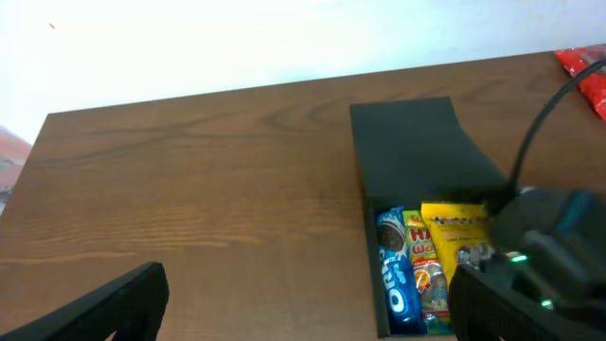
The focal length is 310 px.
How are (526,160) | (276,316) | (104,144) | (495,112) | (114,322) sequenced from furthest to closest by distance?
(104,144) → (495,112) → (526,160) → (276,316) → (114,322)

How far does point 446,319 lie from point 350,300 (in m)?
0.129

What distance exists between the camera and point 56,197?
1.931ft

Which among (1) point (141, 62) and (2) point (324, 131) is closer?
(2) point (324, 131)

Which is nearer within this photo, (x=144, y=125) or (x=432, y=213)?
(x=432, y=213)

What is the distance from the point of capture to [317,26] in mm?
603

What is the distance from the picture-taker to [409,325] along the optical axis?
15.32 inches

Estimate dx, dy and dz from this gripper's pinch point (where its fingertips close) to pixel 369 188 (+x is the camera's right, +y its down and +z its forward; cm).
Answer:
(9.6, -0.9, 35.7)

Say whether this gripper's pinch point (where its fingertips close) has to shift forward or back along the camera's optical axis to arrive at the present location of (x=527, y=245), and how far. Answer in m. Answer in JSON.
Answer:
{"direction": "forward", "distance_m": 0.101}

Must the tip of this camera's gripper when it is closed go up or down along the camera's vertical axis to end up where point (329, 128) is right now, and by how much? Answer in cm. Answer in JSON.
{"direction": "up", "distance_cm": 11.8}

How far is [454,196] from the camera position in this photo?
448mm

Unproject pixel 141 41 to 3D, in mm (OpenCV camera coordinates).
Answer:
(-329, -261, 613)

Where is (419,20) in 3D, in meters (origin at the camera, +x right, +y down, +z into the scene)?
(0.226, -0.296, 0.599)

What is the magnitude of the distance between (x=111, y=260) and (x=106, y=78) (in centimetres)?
41.1

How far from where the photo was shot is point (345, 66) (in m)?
0.678

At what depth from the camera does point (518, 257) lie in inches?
7.94

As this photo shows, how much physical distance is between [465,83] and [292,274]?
51.3 centimetres

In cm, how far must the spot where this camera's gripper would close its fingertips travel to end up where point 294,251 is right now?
40.9

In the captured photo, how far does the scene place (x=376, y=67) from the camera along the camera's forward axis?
68.3cm

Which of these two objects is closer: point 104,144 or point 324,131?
point 324,131

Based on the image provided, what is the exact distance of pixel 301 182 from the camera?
21.78 inches

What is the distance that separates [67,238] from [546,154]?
2.825ft

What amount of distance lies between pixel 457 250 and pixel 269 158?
13.76 inches

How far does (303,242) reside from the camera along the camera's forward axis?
49.9cm

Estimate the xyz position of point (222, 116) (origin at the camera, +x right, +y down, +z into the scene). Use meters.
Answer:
(-0.176, -0.116, 0.652)

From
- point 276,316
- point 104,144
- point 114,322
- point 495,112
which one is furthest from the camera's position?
point 104,144

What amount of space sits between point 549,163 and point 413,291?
348 millimetres
